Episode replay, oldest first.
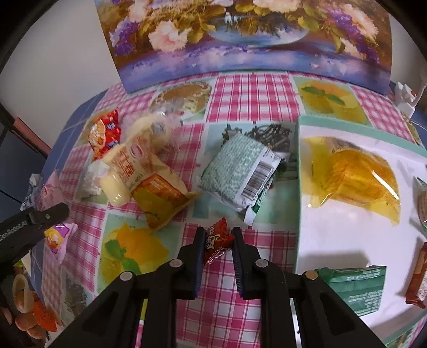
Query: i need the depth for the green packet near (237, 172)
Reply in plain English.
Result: The camera is separated from the green packet near (237, 172) by 0.133m.
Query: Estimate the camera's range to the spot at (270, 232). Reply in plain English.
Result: The spot at (270, 232) appears at a camera distance of 0.134m.
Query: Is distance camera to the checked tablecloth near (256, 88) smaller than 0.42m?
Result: yes
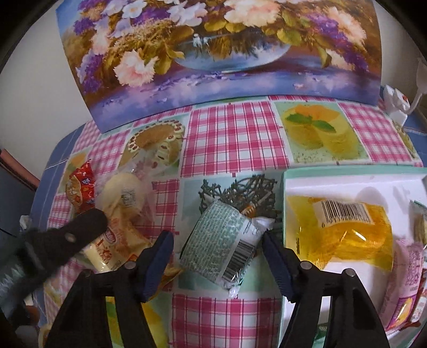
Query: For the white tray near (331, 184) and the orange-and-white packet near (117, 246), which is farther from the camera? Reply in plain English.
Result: In terms of distance to the camera, between the white tray near (331, 184) and the orange-and-white packet near (117, 246) the larger belongs to the white tray.
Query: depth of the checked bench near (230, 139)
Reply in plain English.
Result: The camera is separated from the checked bench near (230, 139) by 0.197m.
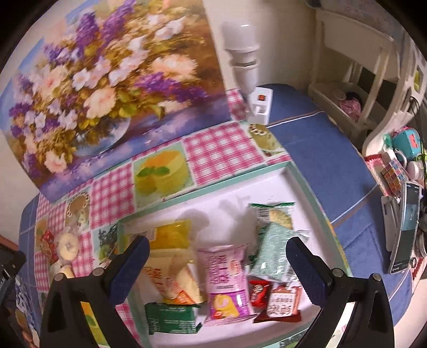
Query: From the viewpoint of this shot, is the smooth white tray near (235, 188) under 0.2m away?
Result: no
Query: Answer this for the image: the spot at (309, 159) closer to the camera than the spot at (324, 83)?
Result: yes
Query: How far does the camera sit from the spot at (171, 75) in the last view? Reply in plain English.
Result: Looking through the camera, the spot at (171, 75) in the last view is about 0.240m away.
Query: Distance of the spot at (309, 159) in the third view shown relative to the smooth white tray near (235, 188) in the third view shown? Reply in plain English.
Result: Taking depth into account, the smooth white tray near (235, 188) in the third view shown and the spot at (309, 159) in the third view shown are 0.155m apart.
